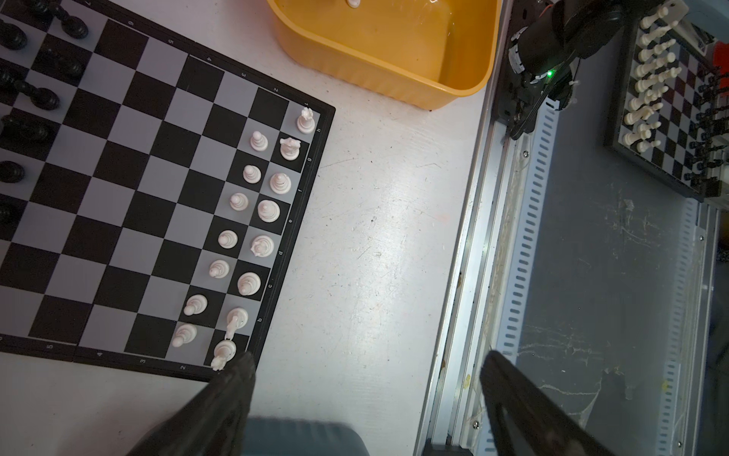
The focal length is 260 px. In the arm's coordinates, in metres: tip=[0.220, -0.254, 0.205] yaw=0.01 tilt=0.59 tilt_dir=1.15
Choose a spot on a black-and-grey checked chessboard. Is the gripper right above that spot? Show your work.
Black-and-grey checked chessboard: pixel (110, 249)
Spot straight below the gripper: (315, 284)
Offset right in the image: about -0.176 m
Offset up in the image: about 0.040 m
Image right, in the arm's axes = (cos(yaw), sin(yaw)) = (cos(0.01), sin(0.01)) = (1.000, 0.010)
Image up, in the arm's axes = (-sin(yaw), cos(yaw)) = (-0.010, 1.000)
Move = offset right * image right + offset up * image up = -0.176 * (1.000, 0.010) + 0.040 * (-0.010, 1.000) = (-0.176, 0.038) m
Target = tip + move = (0.220, -0.254) + (-0.176, 0.038) = (0.044, -0.216) m
Length of the move = sqrt((-0.176)^2 + 0.038^2) = 0.180 m
Lined up (within 0.02 m)? 0.180 >= 0.02, so no
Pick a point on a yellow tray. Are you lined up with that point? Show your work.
Yellow tray: pixel (414, 49)
Spot straight below the gripper: (315, 284)
Offset right in the image: about 0.120 m
Offset up in the image: about 0.270 m
Image right, in the arm's axes = (cos(yaw), sin(yaw)) = (cos(0.01), sin(0.01)) = (1.000, 0.010)
Image up, in the arm's axes = (-sin(yaw), cos(yaw)) = (-0.010, 1.000)
Move = offset right * image right + offset up * image up = 0.120 * (1.000, 0.010) + 0.270 * (-0.010, 1.000) = (0.117, 0.271) m
Target = tip + move = (0.220, -0.254) + (0.117, 0.271) = (0.337, 0.017) m
Length of the move = sqrt(0.117^2 + 0.271^2) = 0.295 m
Lined up (within 0.02 m)? 0.295 >= 0.02, so no
